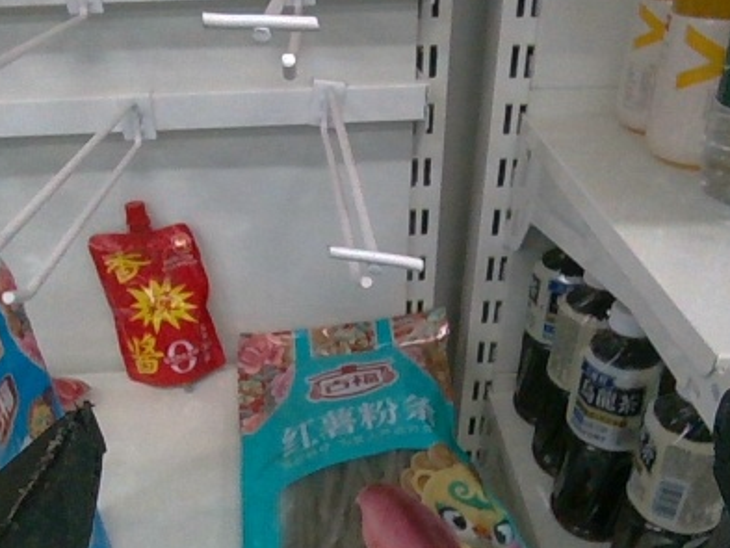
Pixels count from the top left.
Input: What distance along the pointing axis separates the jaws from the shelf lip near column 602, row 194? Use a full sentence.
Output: The shelf lip near column 602, row 194 lies ahead of the gripper tips, along the gripper axis, by 36.8 cm.
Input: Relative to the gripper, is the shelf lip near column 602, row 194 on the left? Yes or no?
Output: No.
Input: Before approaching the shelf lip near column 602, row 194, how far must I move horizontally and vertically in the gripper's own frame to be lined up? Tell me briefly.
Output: Go 16.7 cm to the right and 13.1 cm down.
